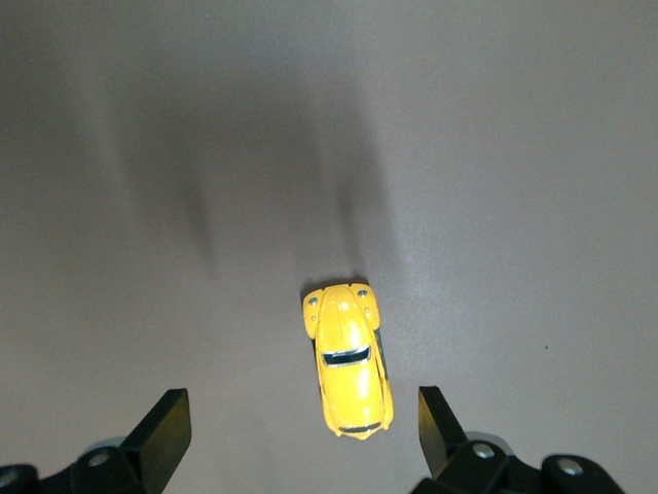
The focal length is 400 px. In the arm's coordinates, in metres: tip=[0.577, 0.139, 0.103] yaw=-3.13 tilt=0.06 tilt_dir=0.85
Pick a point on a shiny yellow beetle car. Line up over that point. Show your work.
Shiny yellow beetle car: at (341, 313)
Spot straight below the gripper: (316, 331)
Offset right in the picture: about 0.014 m
Offset up in the picture: about 0.012 m
Picture right, in the arm's axes = (cos(yaw), sin(yaw)) = (cos(-3.13), sin(-3.13)) = (-1.000, -0.012)
Picture up, in the arm's axes = (-sin(yaw), cos(yaw)) = (0.012, -1.000)
Move = offset right * picture right + offset up * picture up = 0.014 * (-1.000, -0.012) + 0.012 * (0.012, -1.000) = (-0.014, -0.012) m
Target = tip + move = (0.577, 0.139) + (-0.014, -0.012) = (0.563, 0.127) m
Distance to move = sqrt((-0.014)^2 + (-0.012)^2) = 0.018 m
Lined up to begin with (within 0.02 m)? 0.018 < 0.02, so yes
